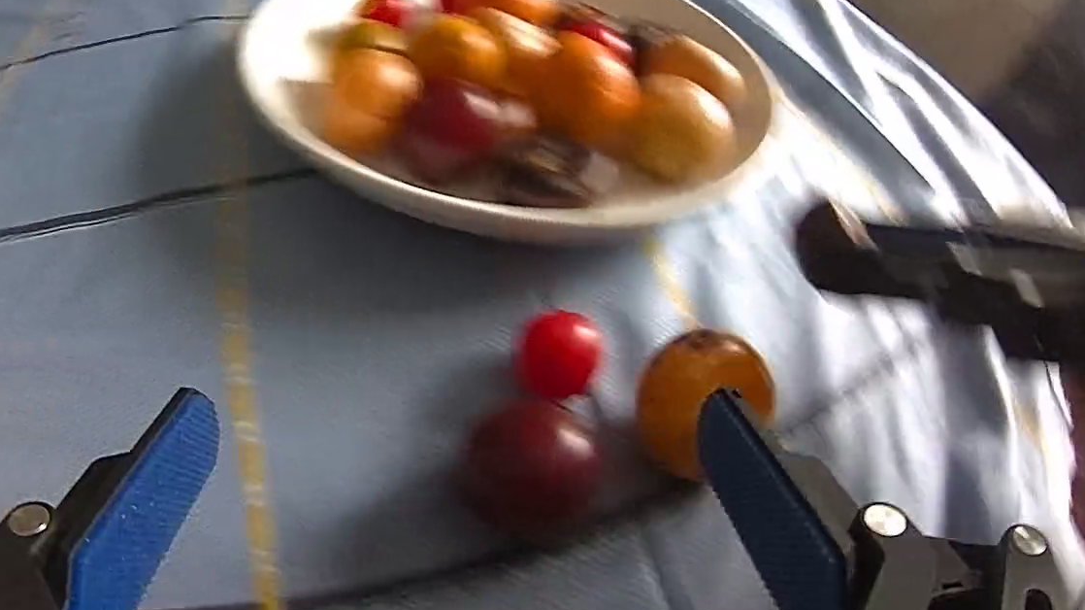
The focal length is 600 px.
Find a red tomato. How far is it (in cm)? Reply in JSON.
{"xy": [558, 346], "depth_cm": 17.0}
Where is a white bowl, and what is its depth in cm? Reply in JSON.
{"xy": [282, 52], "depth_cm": 26.1}
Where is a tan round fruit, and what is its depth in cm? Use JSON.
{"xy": [682, 131], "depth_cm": 22.2}
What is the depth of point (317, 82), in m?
0.27
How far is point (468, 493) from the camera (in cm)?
14.2
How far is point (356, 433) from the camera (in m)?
0.17
